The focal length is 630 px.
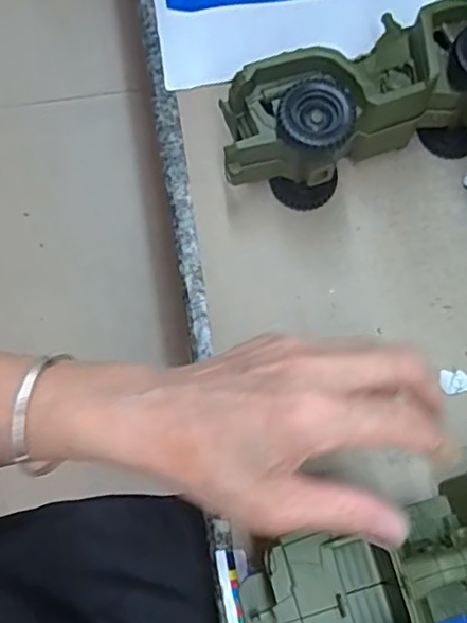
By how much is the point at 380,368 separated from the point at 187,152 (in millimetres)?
247

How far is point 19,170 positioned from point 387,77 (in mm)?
1035

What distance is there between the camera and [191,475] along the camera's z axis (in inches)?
10.22

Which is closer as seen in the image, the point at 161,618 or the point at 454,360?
the point at 454,360

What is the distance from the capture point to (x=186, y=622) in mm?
458

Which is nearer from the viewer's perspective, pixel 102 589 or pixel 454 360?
pixel 454 360

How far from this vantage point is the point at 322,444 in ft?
0.834

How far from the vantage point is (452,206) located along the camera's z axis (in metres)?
0.434

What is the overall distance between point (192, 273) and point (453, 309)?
172 millimetres

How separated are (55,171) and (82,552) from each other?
3.222 ft

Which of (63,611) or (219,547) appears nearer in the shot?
(219,547)

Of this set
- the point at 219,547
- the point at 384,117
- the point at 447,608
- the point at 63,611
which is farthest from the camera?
the point at 63,611

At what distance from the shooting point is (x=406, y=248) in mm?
424

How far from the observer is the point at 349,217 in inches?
16.95

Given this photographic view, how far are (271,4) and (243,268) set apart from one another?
0.210 meters

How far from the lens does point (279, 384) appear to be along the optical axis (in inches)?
10.29

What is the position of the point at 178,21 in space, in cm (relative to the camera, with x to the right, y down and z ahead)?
(-4.0, -21.2, 48.1)

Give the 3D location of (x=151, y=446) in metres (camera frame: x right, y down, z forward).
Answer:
(-0.034, 0.057, 0.265)

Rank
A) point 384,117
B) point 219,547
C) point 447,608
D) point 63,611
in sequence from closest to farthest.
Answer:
point 447,608 → point 219,547 → point 384,117 → point 63,611

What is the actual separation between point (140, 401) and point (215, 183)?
206 millimetres

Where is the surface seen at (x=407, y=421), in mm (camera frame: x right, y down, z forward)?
(72, 46, 259)

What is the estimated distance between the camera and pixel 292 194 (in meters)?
0.427

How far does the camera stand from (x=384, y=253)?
42.3cm
